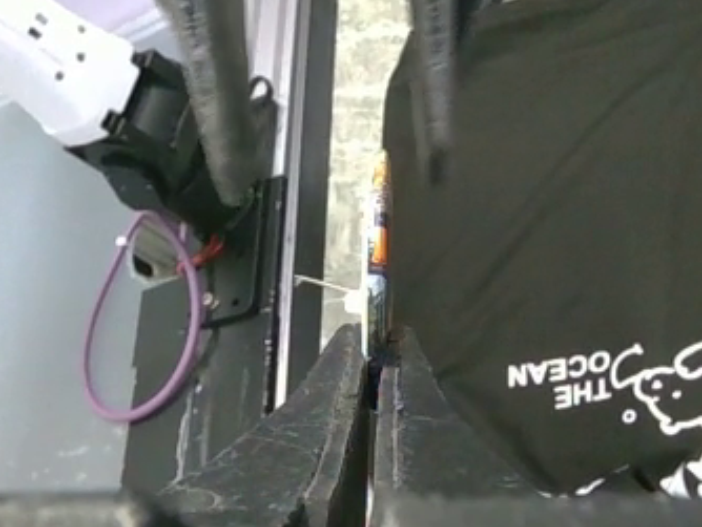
Compute the depth of the spot at [36, 221] in camera coordinates. Give it in mm. Reply in plain English.
From where the picture was taken, the spot at [36, 221] is about 805 mm away.
What's the 3D distance the spot at [692, 431] to the spot at [646, 322] (mm)? Reply in plain English.
Taking depth into account, the spot at [692, 431] and the spot at [646, 322] are 66 mm apart.
distance the spot at [253, 61] and the spot at [36, 221]
Give it in mm. Reply in plain English.
In the real scene, the spot at [253, 61] and the spot at [36, 221] are separated by 261 mm, point to point.
what's the gap in depth from the spot at [692, 431] to the spot at [11, 175]
Give it in mm. Reply in plain English.
The depth of the spot at [11, 175] exceeds that of the spot at [692, 431] by 488 mm.
What's the range from the camera to the spot at [253, 61] (mm)? Reply in plain English.
The z-distance from the camera to the spot at [253, 61] is 744 mm.
Which is closer to the camera if you compare the spot at [410, 513] and the spot at [646, 322]? Reply in plain English.
Looking at the spot at [410, 513] and the spot at [646, 322], what sits nearer the lens is the spot at [410, 513].
Would the spot at [679, 368] be more than 200 mm from the camera in this shot? Write 1 for yes and 0 for no.
1
